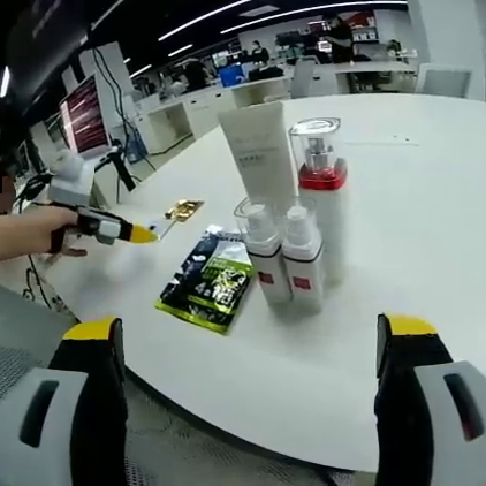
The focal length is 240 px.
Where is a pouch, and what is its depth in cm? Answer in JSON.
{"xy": [210, 279], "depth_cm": 29.9}
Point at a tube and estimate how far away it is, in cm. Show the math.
Location: (259, 152)
Opposite edges: (236, 164), (290, 155)
Apparent size = sqrt((290 - 236)^2 + (164 - 155)^2) = 55 px
Physical size: about 5.0 cm
Distance from the camera = focal length * physical size / apparent size = 240 * 5.0 / 55 = 21.8 cm
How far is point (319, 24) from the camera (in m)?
3.751
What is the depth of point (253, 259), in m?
0.209
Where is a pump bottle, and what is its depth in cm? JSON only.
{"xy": [321, 206], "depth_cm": 19.4}
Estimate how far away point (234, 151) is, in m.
0.216
